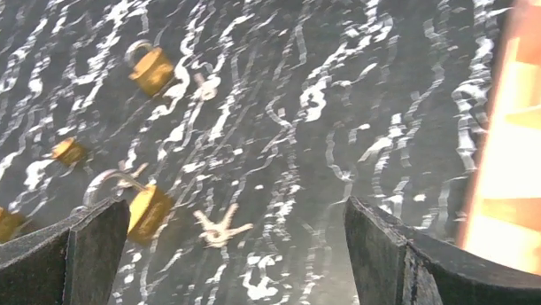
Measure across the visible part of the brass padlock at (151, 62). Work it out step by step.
Actual span ~ 4.8 cm
Opposite edges: (134, 80), (162, 51)
Span in pixels = sqrt((162 - 134)**2 + (80 - 51)**2) = 40 px
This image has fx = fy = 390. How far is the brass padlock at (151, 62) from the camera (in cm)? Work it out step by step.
Distance from the camera = focal length * actual span / span in pixels = 390 * 4.8 / 40 = 46.8 cm
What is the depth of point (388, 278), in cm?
10.3
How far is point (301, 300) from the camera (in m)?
0.347
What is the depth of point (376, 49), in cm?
43.5
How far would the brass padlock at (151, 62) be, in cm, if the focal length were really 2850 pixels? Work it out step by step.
Distance from the camera = focal length * actual span / span in pixels = 2850 * 4.8 / 40 = 342.0 cm
